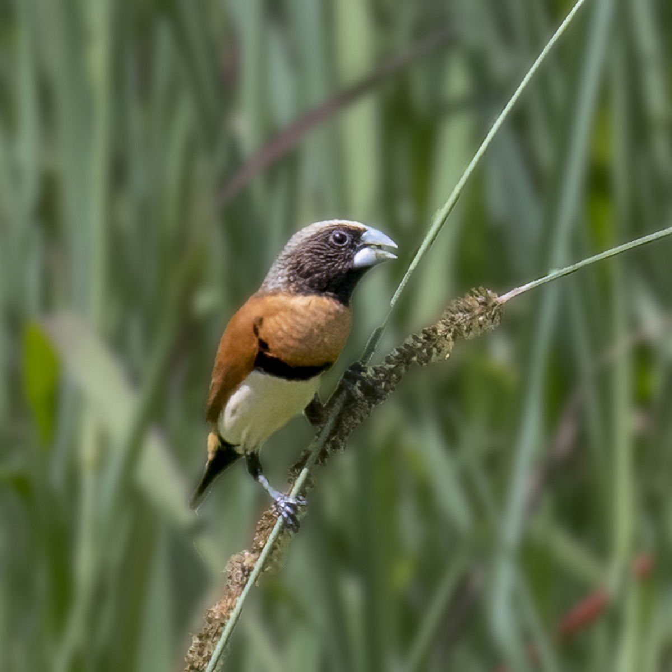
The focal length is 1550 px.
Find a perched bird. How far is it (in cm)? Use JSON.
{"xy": [283, 346], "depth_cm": 46.7}
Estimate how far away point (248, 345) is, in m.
0.481
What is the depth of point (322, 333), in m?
0.458
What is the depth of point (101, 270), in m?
0.691
